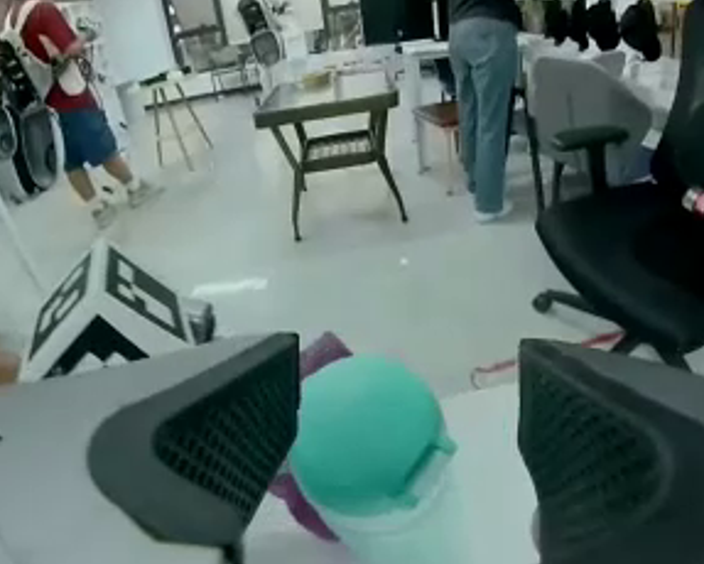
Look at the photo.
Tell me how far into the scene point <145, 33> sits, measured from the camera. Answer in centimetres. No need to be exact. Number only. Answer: 462
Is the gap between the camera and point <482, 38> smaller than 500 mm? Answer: No
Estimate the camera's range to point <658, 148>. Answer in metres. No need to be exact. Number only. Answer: 0.82
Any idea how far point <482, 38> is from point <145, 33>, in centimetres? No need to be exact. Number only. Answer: 584
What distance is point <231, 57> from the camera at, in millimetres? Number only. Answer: 5021
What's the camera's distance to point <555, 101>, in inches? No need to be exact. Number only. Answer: 38
